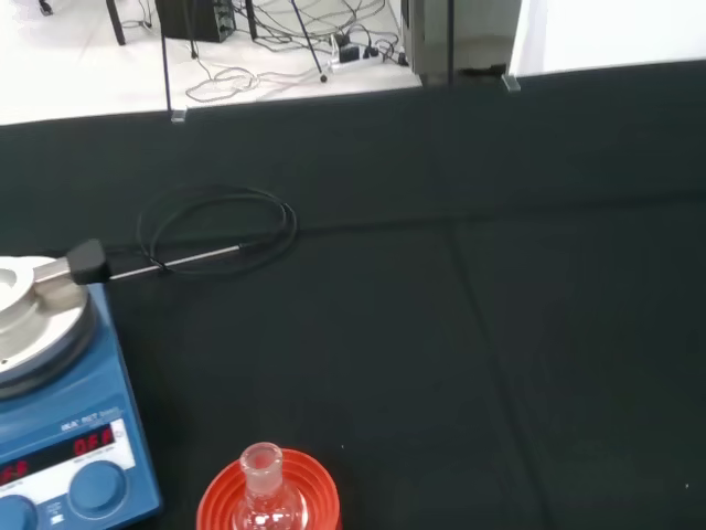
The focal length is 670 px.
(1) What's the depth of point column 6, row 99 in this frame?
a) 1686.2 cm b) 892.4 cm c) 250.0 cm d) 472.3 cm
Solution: c
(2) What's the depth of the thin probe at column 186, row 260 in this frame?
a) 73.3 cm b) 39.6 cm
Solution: a
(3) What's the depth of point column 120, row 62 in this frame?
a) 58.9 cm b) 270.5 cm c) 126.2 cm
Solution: b
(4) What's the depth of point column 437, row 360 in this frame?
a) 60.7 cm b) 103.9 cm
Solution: a
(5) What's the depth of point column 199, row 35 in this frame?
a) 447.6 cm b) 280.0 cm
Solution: b
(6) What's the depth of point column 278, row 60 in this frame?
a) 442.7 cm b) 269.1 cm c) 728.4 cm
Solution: b
